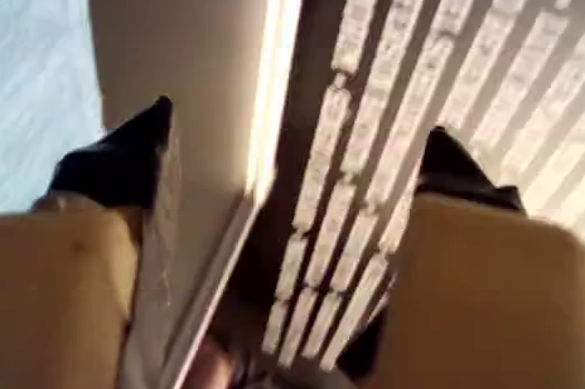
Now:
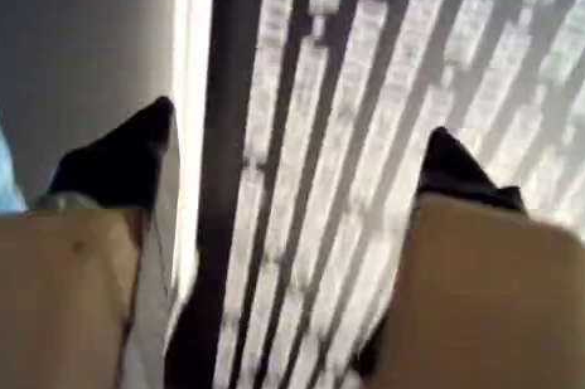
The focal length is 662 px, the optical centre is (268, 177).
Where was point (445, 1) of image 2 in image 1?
out of view
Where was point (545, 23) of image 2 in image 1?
out of view
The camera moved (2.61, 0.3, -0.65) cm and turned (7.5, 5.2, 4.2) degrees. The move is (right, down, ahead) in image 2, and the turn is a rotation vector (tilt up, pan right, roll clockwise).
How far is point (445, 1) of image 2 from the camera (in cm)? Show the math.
Same point in image 1: out of view, so can't triangulate
Depth by eye ~ 57.5 cm
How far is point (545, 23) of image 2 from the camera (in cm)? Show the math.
Same point in image 1: out of view, so can't triangulate
Depth by eye ~ 56.8 cm
